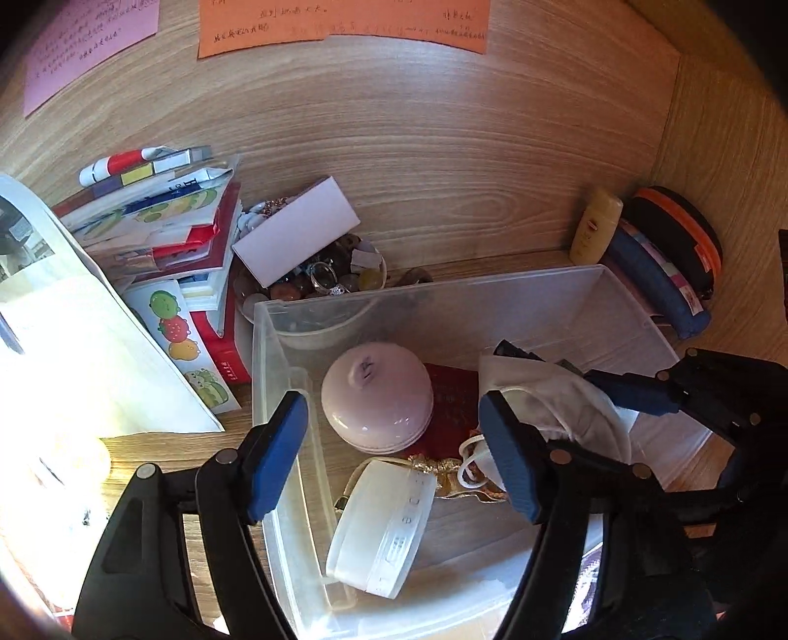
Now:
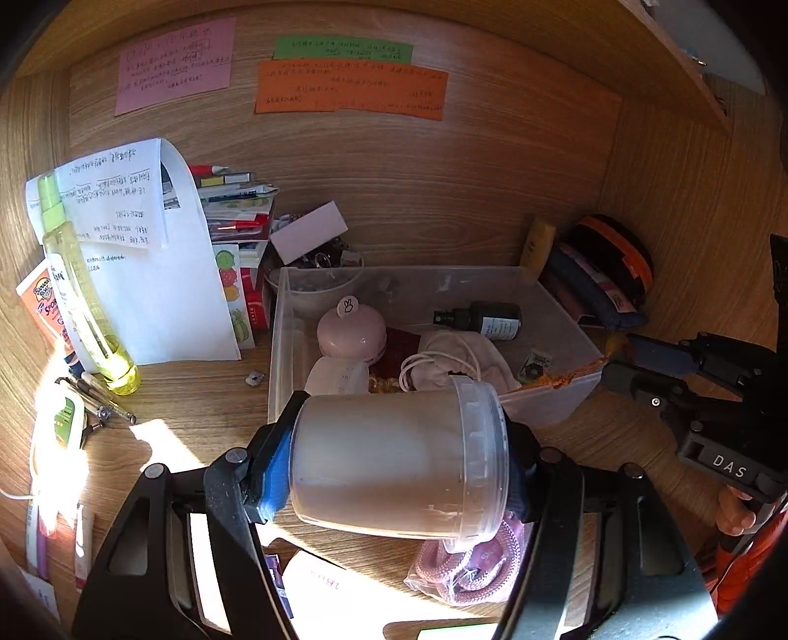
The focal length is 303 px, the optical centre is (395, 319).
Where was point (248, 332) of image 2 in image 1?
[226, 392]
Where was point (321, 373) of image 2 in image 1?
[352, 533]
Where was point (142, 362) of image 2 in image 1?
[107, 434]
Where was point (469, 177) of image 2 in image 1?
[521, 134]
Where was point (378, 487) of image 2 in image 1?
out of view
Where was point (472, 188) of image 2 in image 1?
[524, 148]
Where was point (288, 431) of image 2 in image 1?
on the gripper
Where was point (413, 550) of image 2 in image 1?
out of view
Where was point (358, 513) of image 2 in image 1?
out of view
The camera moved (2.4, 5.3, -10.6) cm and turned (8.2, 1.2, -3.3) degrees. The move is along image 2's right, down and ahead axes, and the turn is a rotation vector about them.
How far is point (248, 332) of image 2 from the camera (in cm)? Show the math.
In image 1: (226, 392)
Lens distortion: too large to triangulate
Depth by eye ~ 26.8 cm
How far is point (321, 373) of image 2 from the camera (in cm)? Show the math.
In image 1: (352, 533)
Lens distortion: too large to triangulate
Depth by eye ~ 18.1 cm
